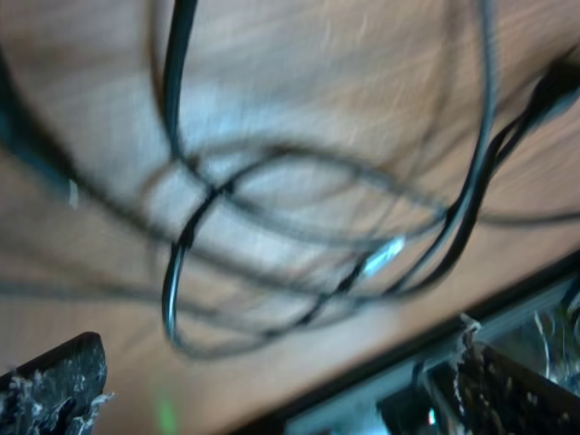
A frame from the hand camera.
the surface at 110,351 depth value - 197 millimetres
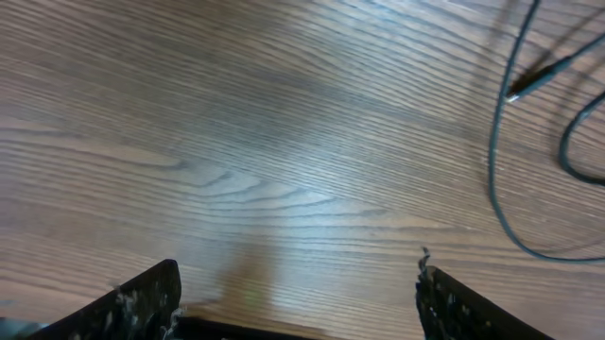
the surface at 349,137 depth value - 242 millimetres
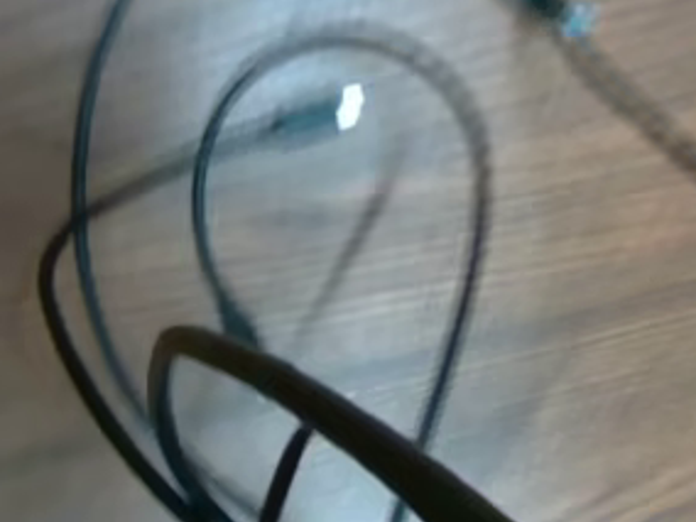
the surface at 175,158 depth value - 292 millimetres
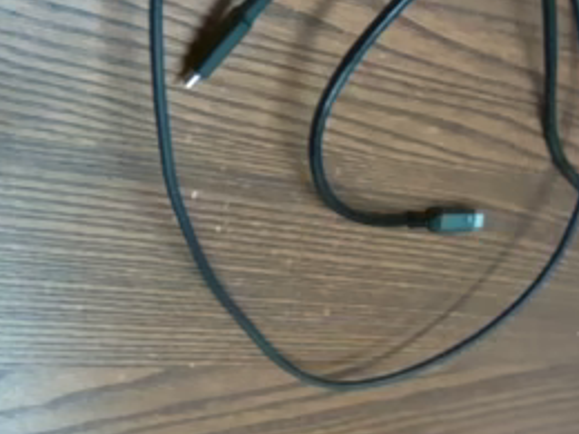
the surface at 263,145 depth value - 286 millimetres
